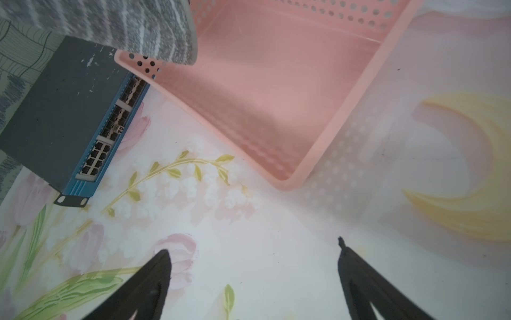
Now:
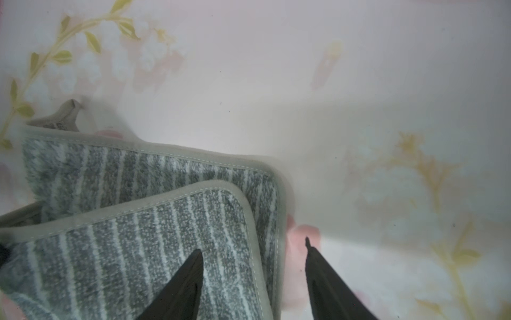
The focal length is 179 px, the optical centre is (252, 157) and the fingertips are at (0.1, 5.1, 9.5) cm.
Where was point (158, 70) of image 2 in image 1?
[235, 211]
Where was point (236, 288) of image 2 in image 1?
out of view
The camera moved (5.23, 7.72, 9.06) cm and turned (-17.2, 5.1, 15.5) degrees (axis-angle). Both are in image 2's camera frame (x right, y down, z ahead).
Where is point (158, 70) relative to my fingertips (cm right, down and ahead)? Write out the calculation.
In image 1: (235, 211)
Lens distortion: small, but non-square pixels can throw off triangulation
Depth ~ 17.0 cm
Right of the camera ~ -9.0 cm
Down from the camera ~ -7.7 cm
Offset = (right, down, depth) - fingertips = (-9.0, -7.7, 17.0) - (0.1, 5.1, 9.5) = (-9.1, -12.8, 7.5) cm
Is that point where the fingertips would close? no
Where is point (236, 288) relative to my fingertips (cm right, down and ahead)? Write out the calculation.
In image 1: out of view, so can't triangulate
Depth ~ 14.7 cm
Right of the camera ~ -1.3 cm
Down from the camera ~ 10.1 cm
Offset = (right, down, depth) - fingertips = (-1.3, 10.1, 14.7) - (0.1, 5.1, 9.5) = (-1.4, 5.0, 5.2) cm
Is that point where the fingertips would close? no
